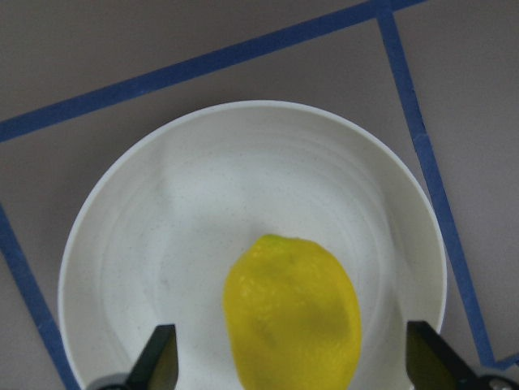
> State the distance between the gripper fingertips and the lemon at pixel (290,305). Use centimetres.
The separation between the fingertips and the lemon at pixel (290,305) measures 1.1 centimetres.
